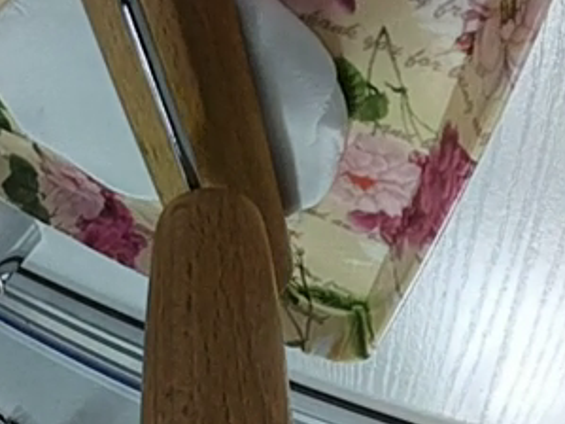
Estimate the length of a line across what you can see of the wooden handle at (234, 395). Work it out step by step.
True size ≈ 2.3 cm
Edges: (144, 395), (286, 395)
Apparent size = 286 − 144 = 142 px
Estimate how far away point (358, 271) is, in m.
0.204
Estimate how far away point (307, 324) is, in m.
0.232
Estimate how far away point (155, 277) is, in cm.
12.1
